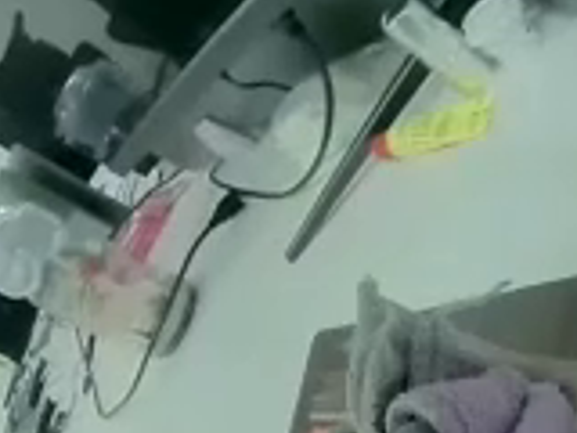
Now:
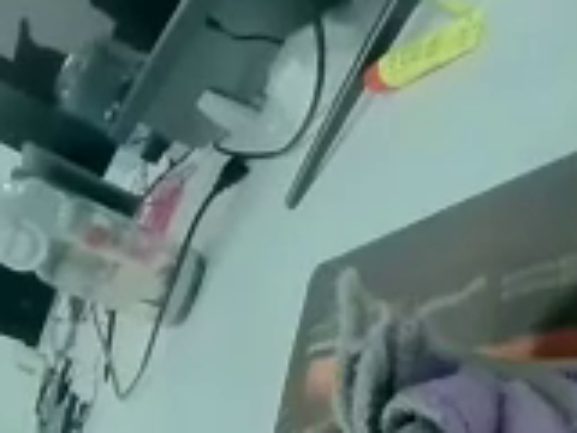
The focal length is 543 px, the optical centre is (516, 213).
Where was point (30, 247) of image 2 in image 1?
[24, 275]
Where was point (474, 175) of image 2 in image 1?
[479, 272]
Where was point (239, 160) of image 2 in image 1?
[236, 196]
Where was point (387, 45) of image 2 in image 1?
[397, 113]
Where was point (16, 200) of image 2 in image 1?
[11, 226]
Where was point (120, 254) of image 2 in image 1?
[111, 281]
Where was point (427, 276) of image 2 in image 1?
hidden
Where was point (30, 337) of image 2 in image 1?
[15, 351]
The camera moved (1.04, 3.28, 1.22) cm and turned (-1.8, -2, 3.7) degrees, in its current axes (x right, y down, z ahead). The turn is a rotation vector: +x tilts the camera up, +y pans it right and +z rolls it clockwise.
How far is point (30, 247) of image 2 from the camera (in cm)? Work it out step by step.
Same point in image 1: (24, 275)
Lens distortion: too large to triangulate
Depth ~ 33.1 cm
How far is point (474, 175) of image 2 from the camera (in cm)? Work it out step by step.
Same point in image 1: (479, 272)
Lens distortion: small
Without the rotation = (479, 272) rotated by (1.8, 2, -3.7) degrees = (501, 256)
Parallax in y = 256 - 175 = 81 px
Pixels from centre = 256 - 213 = 43 px
Depth = (focal length * move down - pixels from centre * move ahead) / parallax = (543 * 3.28 - 43 * 1.22) / 81 = (1781.04 - 52.46) / 81 = 1728.58 / 81 = 21.3 cm
